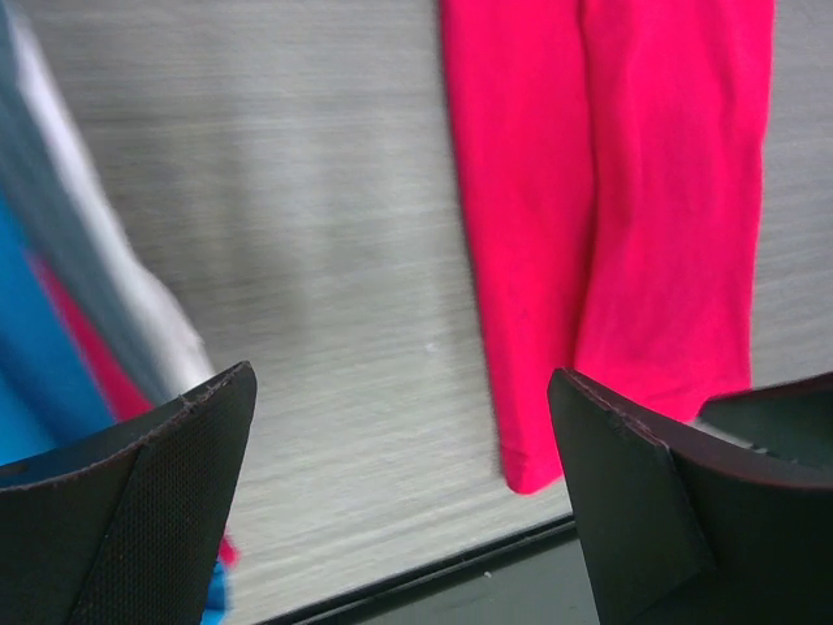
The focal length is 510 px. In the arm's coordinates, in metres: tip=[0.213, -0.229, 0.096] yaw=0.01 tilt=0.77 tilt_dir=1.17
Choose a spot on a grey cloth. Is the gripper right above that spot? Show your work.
Grey cloth: at (42, 205)
Where the gripper would land: (338, 324)
Gap right in the picture ≈ -0.094 m
Gap up in the picture ≈ 0.049 m
Picture right, in the arm's axes = (cos(yaw), sin(yaw)) = (cos(0.01), sin(0.01)) = (1.000, 0.010)
Picture up, in the arm's axes = (-sin(yaw), cos(yaw)) = (-0.010, 1.000)
Move = gap right * picture right + gap up * picture up = -0.094 * (1.000, 0.010) + 0.049 * (-0.010, 1.000) = (-0.094, 0.048) m
Target = tip + move = (0.213, -0.229) + (-0.094, 0.048) = (0.119, -0.181) m
Length of the move = sqrt((-0.094)^2 + 0.048^2) = 0.106 m
Lined up (within 0.02 m)? 0.106 >= 0.02, so no
